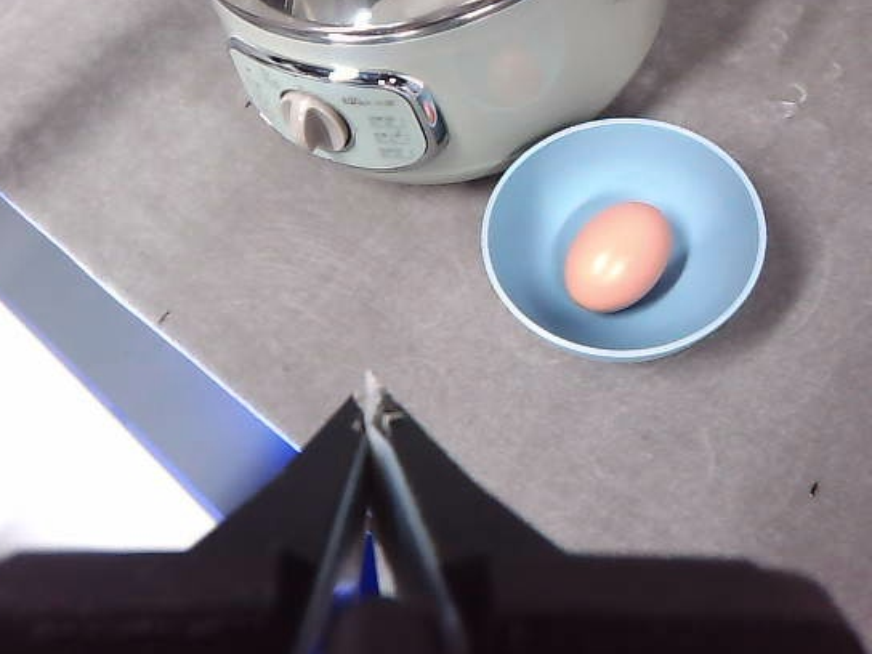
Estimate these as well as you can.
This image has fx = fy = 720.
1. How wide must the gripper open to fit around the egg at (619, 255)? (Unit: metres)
0.057 m.
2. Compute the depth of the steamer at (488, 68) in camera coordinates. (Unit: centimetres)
32.6 cm.
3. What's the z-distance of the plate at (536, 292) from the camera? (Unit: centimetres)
36.4 cm.
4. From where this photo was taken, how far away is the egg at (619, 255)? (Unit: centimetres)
34.0 cm.
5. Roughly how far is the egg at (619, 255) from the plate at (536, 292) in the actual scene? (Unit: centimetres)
4.5 cm.
